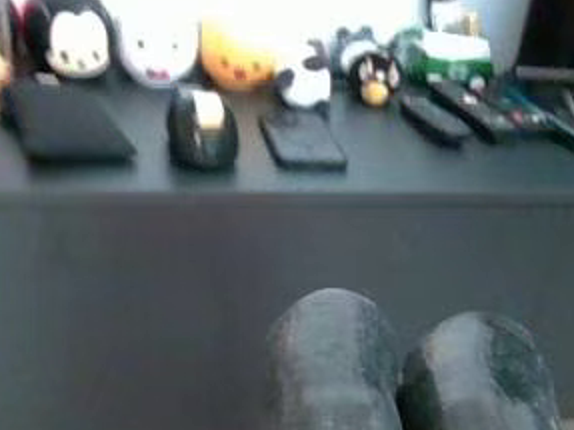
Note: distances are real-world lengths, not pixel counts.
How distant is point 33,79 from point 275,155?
29.2 cm

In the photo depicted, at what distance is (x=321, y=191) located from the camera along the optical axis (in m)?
0.827

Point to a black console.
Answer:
[293, 283]

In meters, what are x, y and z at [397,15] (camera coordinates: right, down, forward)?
(0.160, -0.286, 1.188)

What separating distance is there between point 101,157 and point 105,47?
24.0 centimetres

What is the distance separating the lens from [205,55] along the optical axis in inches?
41.72

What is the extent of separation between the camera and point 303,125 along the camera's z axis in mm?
955

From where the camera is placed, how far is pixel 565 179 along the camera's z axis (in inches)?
36.24

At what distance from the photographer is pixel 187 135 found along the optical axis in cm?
82.5

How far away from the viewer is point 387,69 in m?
1.080

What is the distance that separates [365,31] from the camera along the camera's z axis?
3.861 feet

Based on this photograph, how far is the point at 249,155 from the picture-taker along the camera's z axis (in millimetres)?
886

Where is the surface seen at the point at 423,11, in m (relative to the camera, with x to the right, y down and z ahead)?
(0.198, -0.293, 1.192)
